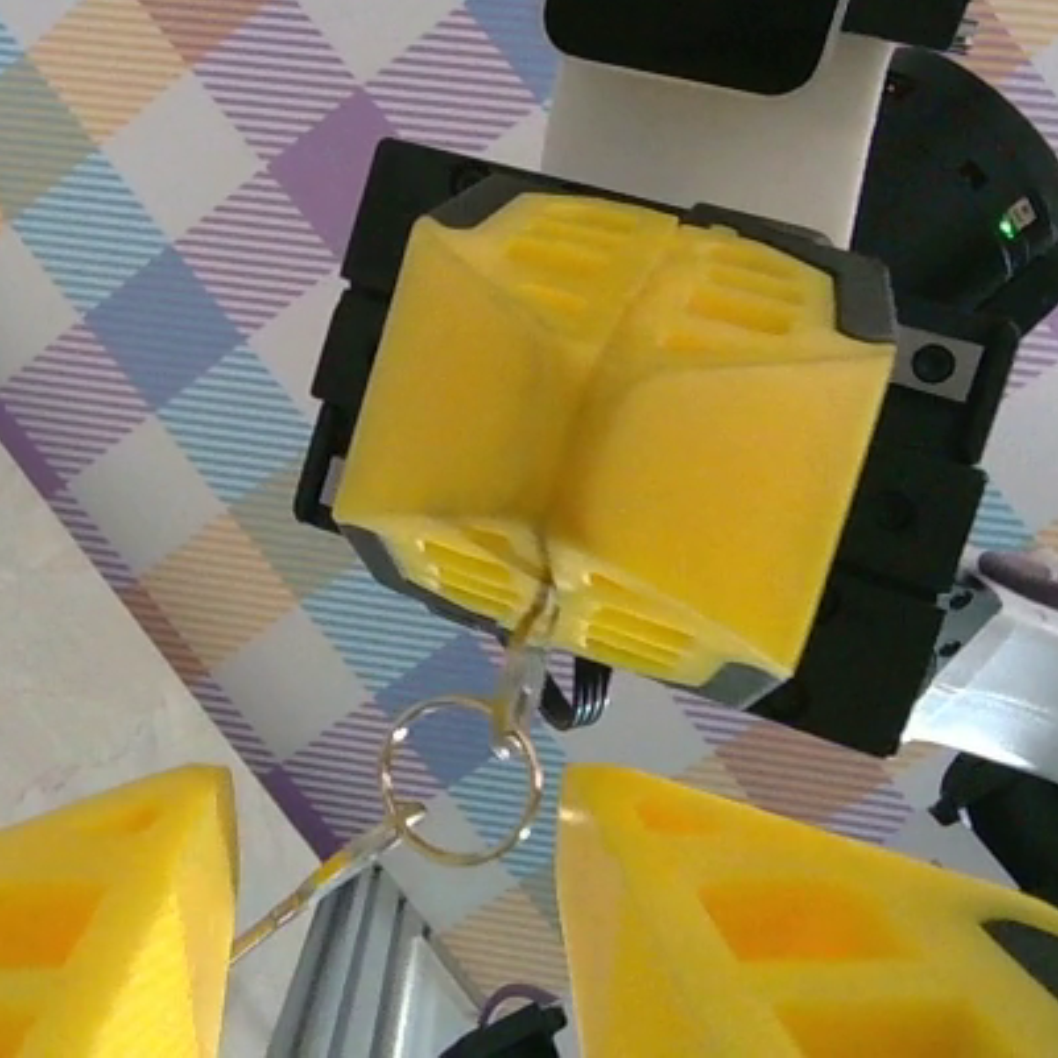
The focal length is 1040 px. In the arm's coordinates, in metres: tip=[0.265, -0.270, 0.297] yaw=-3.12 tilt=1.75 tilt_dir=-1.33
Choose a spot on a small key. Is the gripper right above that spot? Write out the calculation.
Small key: pixel (542, 631)
Spot straight below the gripper: (397, 820)
Offset right in the image ≈ -0.001 m
Offset up in the image ≈ 0.011 m
Image right, in the arm's axes = (cos(yaw), sin(yaw)) = (cos(-3.12), sin(-3.12)) = (-1.000, -0.022)
Image up, in the arm's axes = (-sin(yaw), cos(yaw)) = (0.022, -1.000)
Move = offset right · image right + offset up · image up = -0.001 · (-1.000, -0.022) + 0.011 · (0.022, -1.000) = (0.001, -0.011) m
Goal = tip + move = (0.265, -0.270) + (0.001, -0.011) = (0.266, -0.281) m
Length of the move = √(0.001² + (-0.011)²) = 0.011 m
Lined up (within 0.02 m)? 0.011 < 0.02, so yes
